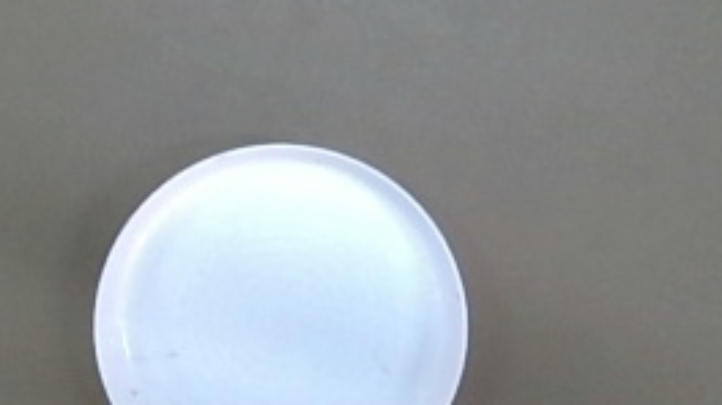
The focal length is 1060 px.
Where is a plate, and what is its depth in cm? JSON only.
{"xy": [277, 307], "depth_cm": 53.9}
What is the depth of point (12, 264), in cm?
54.5
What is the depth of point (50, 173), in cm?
54.1
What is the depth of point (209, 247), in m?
0.54
